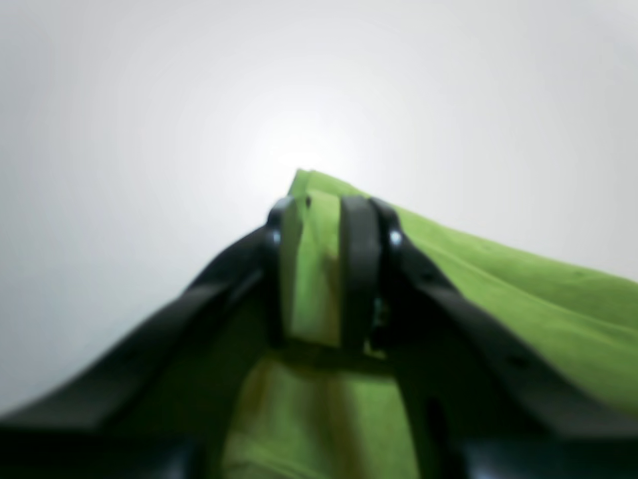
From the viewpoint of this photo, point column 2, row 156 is 155 mm away.
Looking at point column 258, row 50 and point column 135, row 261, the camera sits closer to point column 135, row 261.
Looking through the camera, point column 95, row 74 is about 168 mm away.
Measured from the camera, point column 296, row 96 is 180 mm away.
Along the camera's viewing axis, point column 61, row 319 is 146 mm out.
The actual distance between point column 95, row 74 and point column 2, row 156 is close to 54 mm.
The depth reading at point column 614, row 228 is 186 mm.
